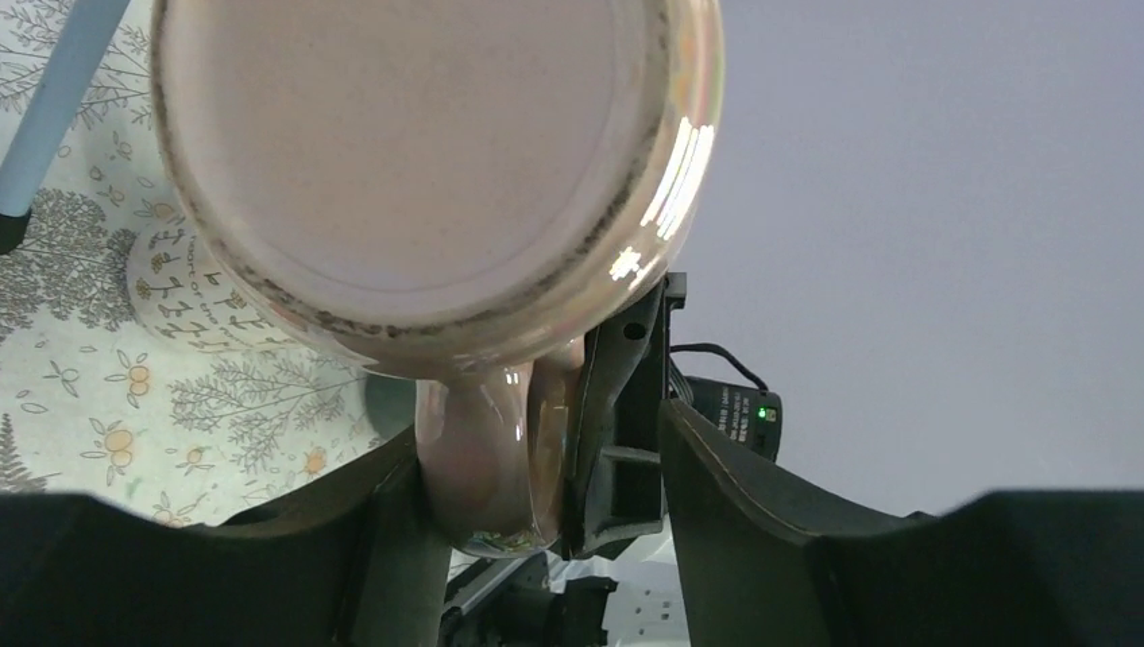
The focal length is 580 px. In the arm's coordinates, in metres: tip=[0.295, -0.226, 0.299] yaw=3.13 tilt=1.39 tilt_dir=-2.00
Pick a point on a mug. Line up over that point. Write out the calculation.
Mug: pixel (439, 154)
Spot straight below the gripper: (554, 403)
Offset right in the picture ≈ -0.082 m
Offset up in the picture ≈ 0.021 m
Picture right, in the arm's axes = (cos(yaw), sin(yaw)) = (cos(3.13), sin(3.13)) = (-1.000, 0.012)
Picture up, in the arm's axes = (-sin(yaw), cos(yaw)) = (-0.012, -1.000)
Move = offset right × picture right + offset up × picture up = -0.082 × (-1.000, 0.012) + 0.021 × (-0.012, -1.000) = (0.082, -0.022) m
Target = tip + move = (0.295, -0.226) + (0.082, -0.022) = (0.377, -0.248) m
Distance to move = √(0.082² + (-0.022)²) = 0.085 m
Lined up already (within 0.02 m)? 0.085 ≥ 0.02, so no
